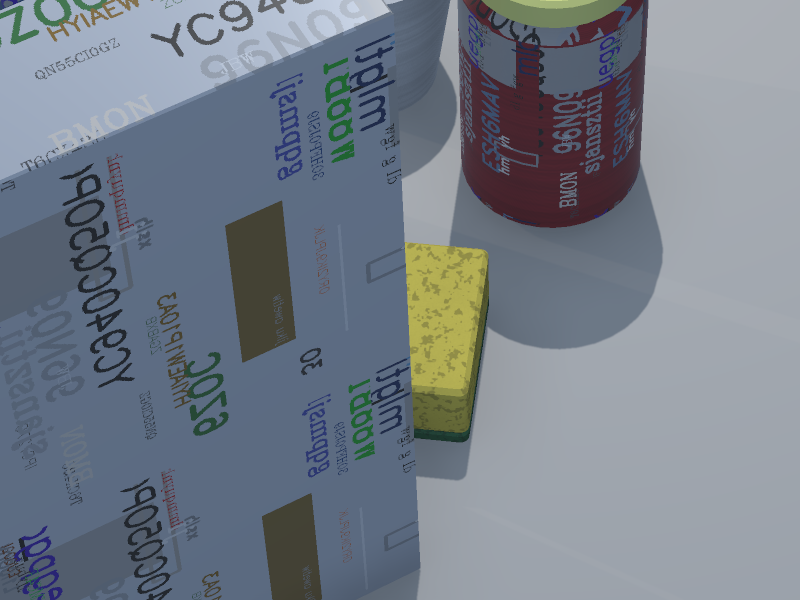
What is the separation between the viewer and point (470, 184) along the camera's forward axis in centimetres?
126.6

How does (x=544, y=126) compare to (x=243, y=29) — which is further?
(x=544, y=126)

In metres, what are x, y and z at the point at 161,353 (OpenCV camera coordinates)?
(-0.076, 0.017, 0.977)

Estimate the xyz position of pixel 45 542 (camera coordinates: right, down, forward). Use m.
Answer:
(-0.119, 0.081, 1.024)

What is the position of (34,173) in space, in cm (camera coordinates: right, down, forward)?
(-10.5, -3.6, 88.0)

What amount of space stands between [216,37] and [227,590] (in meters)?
0.273

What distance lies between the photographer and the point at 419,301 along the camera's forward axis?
1.198m

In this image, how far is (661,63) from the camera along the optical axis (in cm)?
131.2

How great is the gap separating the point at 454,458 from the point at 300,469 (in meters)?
0.138

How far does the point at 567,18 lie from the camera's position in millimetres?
1154

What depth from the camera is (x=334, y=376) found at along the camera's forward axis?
3.406 feet

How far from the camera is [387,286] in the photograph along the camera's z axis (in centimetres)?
101.4

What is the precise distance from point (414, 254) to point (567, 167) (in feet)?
0.234

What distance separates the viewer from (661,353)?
1223 mm

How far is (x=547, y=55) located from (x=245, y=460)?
0.219 m

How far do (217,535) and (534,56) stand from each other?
0.230 meters

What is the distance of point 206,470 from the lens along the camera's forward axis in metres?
1.041

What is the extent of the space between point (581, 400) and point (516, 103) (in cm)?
12.1

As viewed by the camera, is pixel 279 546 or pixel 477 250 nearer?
pixel 279 546

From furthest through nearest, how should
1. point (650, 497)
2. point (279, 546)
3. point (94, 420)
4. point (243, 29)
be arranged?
point (650, 497)
point (279, 546)
point (94, 420)
point (243, 29)

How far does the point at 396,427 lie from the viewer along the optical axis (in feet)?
3.552

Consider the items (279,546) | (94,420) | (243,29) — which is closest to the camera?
(243,29)
